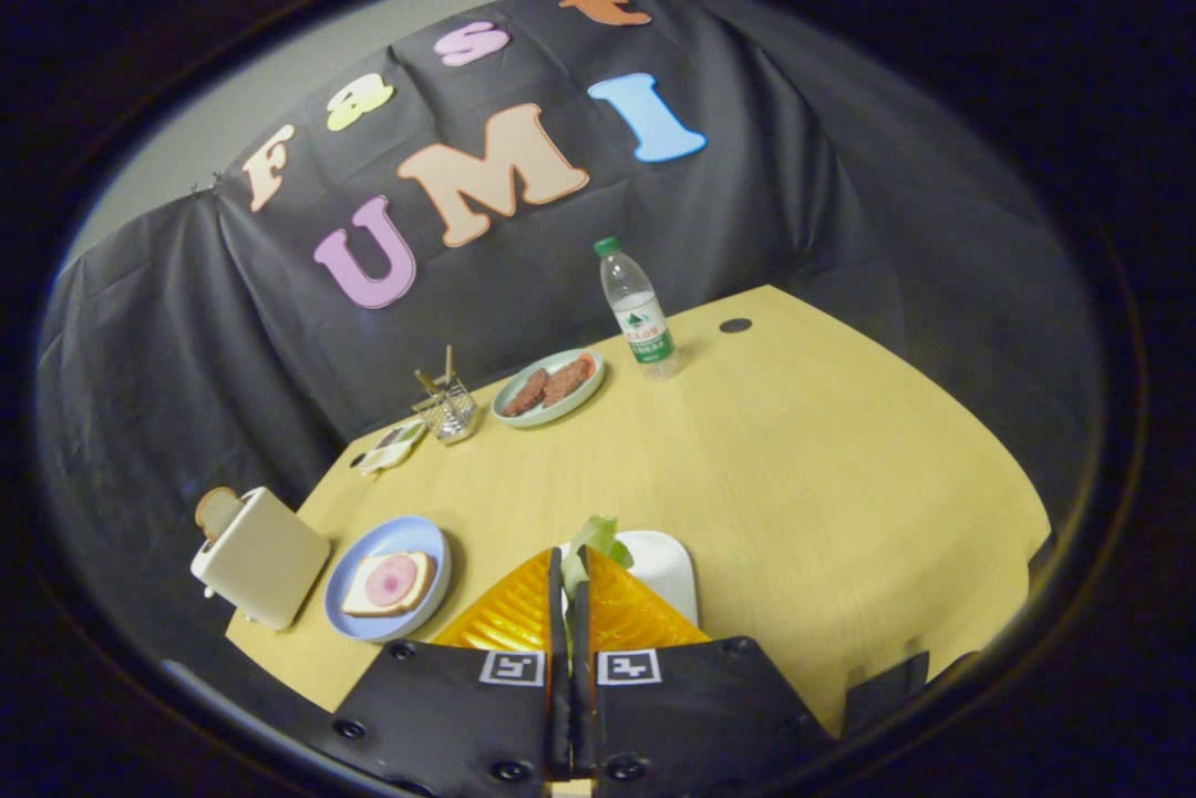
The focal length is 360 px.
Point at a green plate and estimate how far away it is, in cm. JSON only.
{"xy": [584, 391], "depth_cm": 55.6}
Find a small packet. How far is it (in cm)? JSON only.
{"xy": [392, 443], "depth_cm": 73.4}
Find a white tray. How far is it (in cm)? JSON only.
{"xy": [664, 568], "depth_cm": 25.8}
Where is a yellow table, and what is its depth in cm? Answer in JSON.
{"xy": [800, 466], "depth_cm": 29.1}
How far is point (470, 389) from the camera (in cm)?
99.2
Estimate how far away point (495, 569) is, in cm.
34.0
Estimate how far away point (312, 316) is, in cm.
89.4
